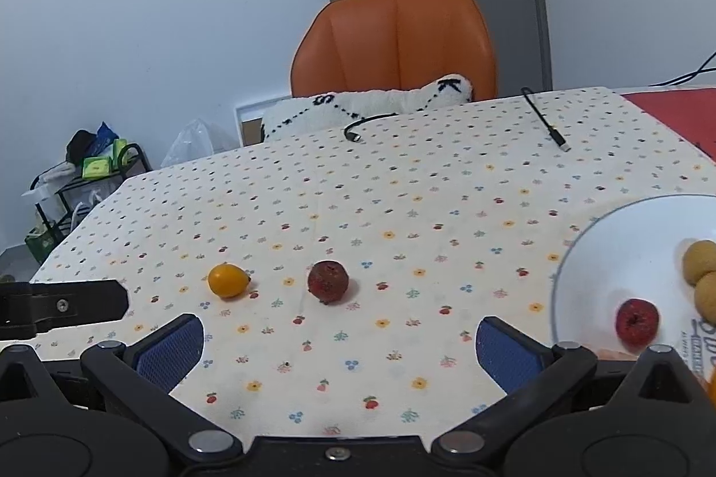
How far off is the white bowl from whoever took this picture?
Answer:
20 centimetres
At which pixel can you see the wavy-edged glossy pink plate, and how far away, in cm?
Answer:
not visible
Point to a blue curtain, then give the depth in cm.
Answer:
blue curtain not visible
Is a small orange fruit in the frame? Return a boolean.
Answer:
true
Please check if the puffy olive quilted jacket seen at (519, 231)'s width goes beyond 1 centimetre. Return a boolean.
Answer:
no puffy olive quilted jacket in this image
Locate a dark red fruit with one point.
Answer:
(329, 281)
